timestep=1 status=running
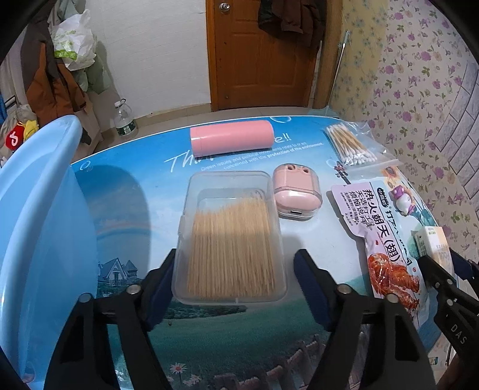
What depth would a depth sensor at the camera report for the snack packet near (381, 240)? 11.7 cm
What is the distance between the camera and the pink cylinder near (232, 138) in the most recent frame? 17.8 cm
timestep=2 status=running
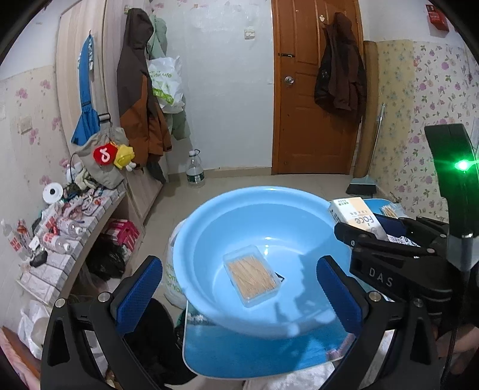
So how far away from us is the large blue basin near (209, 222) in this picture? 28.9 cm
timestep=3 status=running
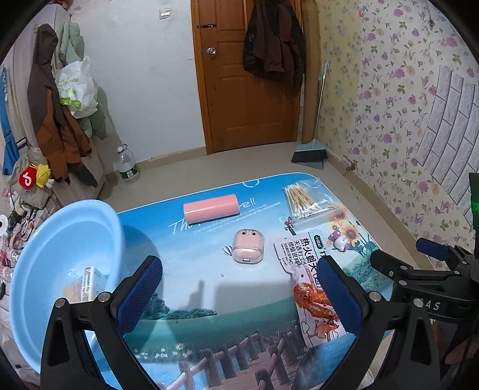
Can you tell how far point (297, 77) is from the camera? 117.0 cm
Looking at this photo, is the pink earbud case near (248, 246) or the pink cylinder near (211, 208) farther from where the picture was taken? The pink cylinder
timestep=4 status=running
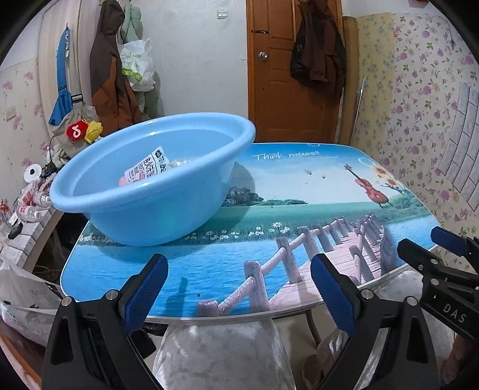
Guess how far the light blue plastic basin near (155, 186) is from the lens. 10.0 cm
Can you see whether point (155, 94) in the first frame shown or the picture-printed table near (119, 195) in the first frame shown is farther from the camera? Point (155, 94) in the first frame shown
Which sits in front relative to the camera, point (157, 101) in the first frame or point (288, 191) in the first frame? Point (288, 191) in the first frame
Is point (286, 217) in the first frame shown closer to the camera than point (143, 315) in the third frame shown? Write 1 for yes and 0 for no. 1
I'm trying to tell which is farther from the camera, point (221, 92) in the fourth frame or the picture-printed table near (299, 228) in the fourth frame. Point (221, 92) in the fourth frame
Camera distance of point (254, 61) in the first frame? 109.0 cm
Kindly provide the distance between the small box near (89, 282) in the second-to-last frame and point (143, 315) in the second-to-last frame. 8.0 cm
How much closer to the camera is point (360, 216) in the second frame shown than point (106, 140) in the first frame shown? 104.2 cm
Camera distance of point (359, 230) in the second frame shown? 13.6 cm
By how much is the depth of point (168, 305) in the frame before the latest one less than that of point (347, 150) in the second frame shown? 140.4 cm
